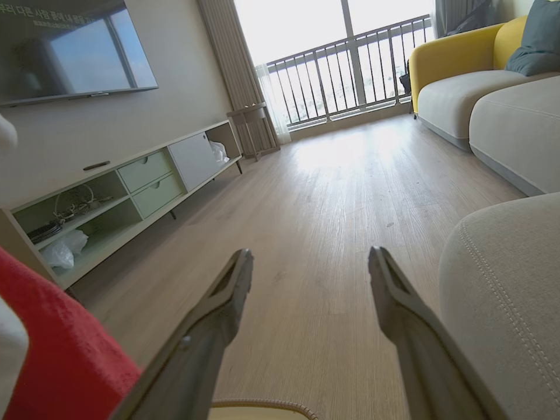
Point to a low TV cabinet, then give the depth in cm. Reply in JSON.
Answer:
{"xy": [128, 193], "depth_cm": 144.9}

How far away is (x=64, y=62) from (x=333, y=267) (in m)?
1.652

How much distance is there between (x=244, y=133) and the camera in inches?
121.02

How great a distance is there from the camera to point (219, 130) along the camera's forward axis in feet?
7.867

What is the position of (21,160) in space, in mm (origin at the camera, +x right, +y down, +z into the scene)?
(-1125, -216, 1332)

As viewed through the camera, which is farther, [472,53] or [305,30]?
[305,30]

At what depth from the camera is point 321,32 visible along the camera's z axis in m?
3.027

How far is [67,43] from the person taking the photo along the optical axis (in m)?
1.527

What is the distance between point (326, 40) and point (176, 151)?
7.376ft

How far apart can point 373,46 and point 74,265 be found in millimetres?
3177

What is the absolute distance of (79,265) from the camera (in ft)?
3.942

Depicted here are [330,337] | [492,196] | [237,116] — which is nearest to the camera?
[330,337]

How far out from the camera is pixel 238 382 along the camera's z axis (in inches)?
26.55

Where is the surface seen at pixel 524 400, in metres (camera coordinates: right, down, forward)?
(0.216, 0.170, 0.230)

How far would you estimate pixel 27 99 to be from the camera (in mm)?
1323

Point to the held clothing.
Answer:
(51, 356)

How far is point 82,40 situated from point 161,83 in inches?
26.00

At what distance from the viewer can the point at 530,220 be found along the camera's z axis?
344 mm

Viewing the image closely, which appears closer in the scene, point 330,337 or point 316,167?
point 330,337
